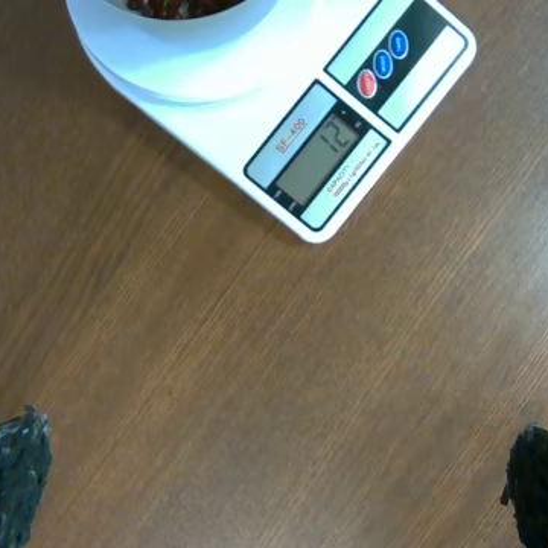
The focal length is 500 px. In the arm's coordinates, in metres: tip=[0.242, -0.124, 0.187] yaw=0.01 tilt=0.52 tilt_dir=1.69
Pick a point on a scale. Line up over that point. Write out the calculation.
Scale: pixel (294, 86)
Going straight down, the gripper lands at: (304, 353)
Error right in the image ≈ -0.006 m
Error up in the image ≈ 0.152 m
Image right, in the arm's axes = (cos(yaw), sin(yaw)) = (cos(0.01), sin(0.01)) = (1.000, 0.010)
Image up, in the arm's axes = (-sin(yaw), cos(yaw)) = (-0.010, 1.000)
Move = error right × image right + error up × image up = -0.006 × (1.000, 0.010) + 0.152 × (-0.010, 1.000) = (-0.008, 0.152) m
New position = tip + move = (0.242, -0.124) + (-0.008, 0.152) = (0.234, 0.028) m
Length of the move = √((-0.008)² + 0.152²) = 0.152 m
Lined up to begin with (within 0.02 m)? 0.152 ≥ 0.02, so no
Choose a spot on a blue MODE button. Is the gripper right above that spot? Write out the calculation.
Blue MODE button: pixel (399, 38)
Going straight down, the gripper lands at: (304, 353)
Error right in the image ≈ 0.053 m
Error up in the image ≈ 0.180 m
Image right, in the arm's axes = (cos(yaw), sin(yaw)) = (cos(0.01), sin(0.01)) = (1.000, 0.010)
Image up, in the arm's axes = (-sin(yaw), cos(yaw)) = (-0.010, 1.000)
Move = error right × image right + error up × image up = 0.053 × (1.000, 0.010) + 0.180 × (-0.010, 1.000) = (0.051, 0.181) m
New position = tip + move = (0.242, -0.124) + (0.051, 0.181) = (0.293, 0.057) m
Length of the move = √(0.051² + 0.181²) = 0.188 m
Lined up (within 0.02 m)? 0.188 ≥ 0.02, so no
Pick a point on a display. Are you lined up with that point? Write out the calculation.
Display: pixel (324, 151)
Going straight down, the gripper lands at: (304, 353)
Error right in the image ≈ 0.011 m
Error up in the image ≈ 0.116 m
Image right, in the arm's axes = (cos(yaw), sin(yaw)) = (cos(0.01), sin(0.01)) = (1.000, 0.010)
Image up, in the arm's axes = (-sin(yaw), cos(yaw)) = (-0.010, 1.000)
Move = error right × image right + error up × image up = 0.011 × (1.000, 0.010) + 0.116 × (-0.010, 1.000) = (0.010, 0.116) m
New position = tip + move = (0.242, -0.124) + (0.010, 0.116) = (0.252, -0.008) m
Length of the move = √(0.010² + 0.116²) = 0.116 m
Lined up (within 0.02 m)? 0.116 ≥ 0.02, so no
